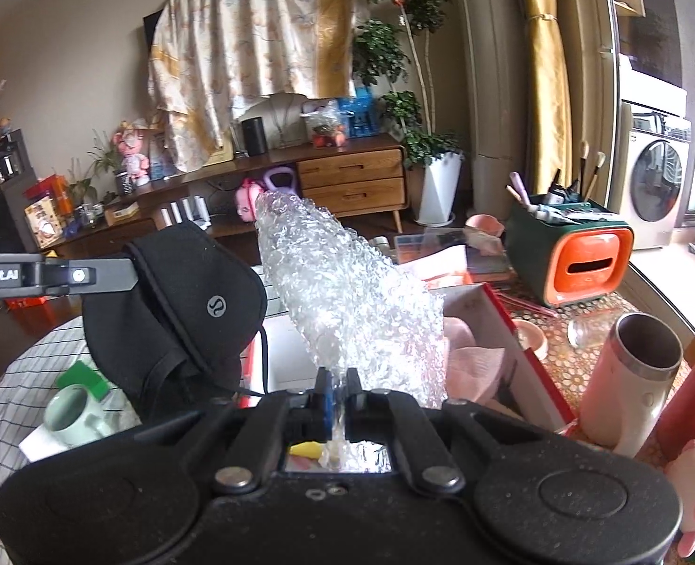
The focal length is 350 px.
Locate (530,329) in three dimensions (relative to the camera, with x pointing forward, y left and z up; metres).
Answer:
(0.449, -0.261, -0.066)

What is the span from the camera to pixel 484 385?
11.02 inches

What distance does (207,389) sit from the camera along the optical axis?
0.584ft

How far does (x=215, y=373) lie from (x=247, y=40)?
184.4 cm

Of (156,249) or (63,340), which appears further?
(63,340)

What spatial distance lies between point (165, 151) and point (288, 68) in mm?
879

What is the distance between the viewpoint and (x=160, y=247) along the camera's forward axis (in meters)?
0.171

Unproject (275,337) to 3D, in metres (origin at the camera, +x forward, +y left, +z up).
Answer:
(0.400, 0.084, -0.064)

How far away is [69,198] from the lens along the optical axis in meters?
1.819

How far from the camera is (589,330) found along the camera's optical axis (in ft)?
1.273

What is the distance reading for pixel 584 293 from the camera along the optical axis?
465mm

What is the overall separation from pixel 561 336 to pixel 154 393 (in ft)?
1.644

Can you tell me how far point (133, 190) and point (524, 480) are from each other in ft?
7.203

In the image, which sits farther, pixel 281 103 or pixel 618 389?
pixel 281 103

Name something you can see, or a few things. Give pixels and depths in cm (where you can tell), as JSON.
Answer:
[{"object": "pale green mug", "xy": [70, 413], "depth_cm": 35.8}, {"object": "small round logo", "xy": [216, 306], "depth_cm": 17.7}, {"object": "red-sided cardboard box", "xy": [502, 349]}, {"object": "open white steel tumbler", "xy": [629, 373], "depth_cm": 22.7}, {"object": "green block", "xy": [87, 378], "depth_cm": 43.4}]

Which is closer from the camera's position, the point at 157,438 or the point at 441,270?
the point at 157,438

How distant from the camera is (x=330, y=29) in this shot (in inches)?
57.02

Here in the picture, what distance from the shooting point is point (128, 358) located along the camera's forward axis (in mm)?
143
